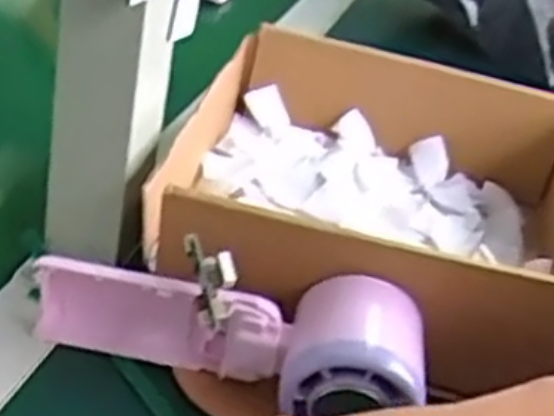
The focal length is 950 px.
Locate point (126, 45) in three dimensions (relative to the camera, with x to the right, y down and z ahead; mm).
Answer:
(-63, -68, 394)

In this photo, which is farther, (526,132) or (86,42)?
(526,132)

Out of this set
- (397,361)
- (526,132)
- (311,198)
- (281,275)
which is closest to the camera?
(397,361)

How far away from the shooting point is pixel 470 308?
0.405 meters

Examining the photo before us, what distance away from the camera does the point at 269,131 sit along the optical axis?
0.564 meters

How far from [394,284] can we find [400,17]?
1.563 feet

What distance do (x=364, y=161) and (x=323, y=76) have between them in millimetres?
87

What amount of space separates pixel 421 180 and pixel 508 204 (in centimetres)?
5.1

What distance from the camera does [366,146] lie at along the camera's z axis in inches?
22.60

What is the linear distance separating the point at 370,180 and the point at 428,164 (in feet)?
0.236

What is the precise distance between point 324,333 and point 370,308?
0.024 m

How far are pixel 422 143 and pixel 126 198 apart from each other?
20.9cm

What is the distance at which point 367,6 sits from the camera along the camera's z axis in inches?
33.04

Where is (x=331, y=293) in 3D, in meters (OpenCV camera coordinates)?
(0.023, 0.036, 0.397)

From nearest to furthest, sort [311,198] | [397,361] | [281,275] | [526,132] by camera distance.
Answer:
[397,361] < [281,275] < [311,198] < [526,132]

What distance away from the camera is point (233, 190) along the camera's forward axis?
0.492 metres

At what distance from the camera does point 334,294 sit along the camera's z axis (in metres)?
0.396

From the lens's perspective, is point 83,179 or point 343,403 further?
point 83,179

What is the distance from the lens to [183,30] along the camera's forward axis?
1.449 ft

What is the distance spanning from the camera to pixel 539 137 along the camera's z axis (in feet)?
1.864

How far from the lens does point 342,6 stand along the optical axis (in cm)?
83.7

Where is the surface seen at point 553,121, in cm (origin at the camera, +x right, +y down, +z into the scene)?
(15.9, -5.0, 56.1)

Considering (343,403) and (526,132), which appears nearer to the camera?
(343,403)
